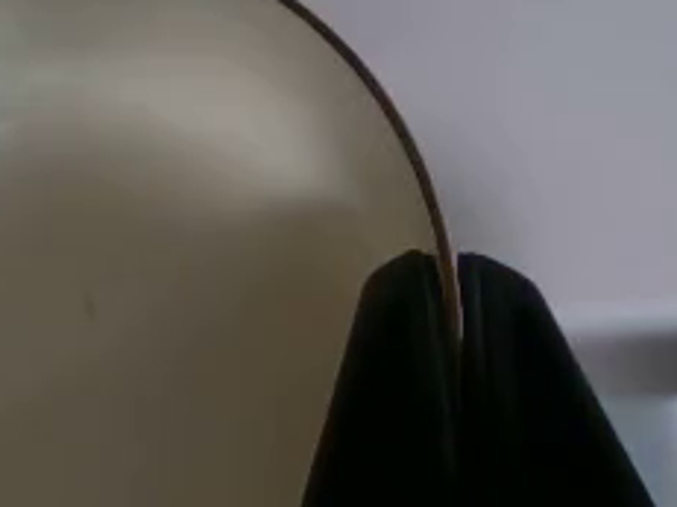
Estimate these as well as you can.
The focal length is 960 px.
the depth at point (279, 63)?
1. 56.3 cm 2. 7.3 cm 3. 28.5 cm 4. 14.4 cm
4.
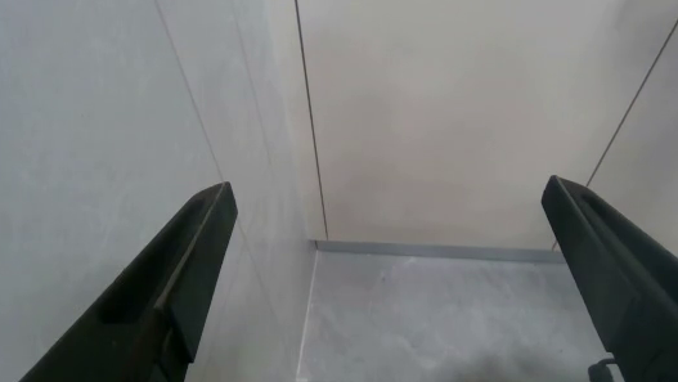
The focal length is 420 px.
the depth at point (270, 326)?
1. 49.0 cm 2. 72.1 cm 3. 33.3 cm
1.
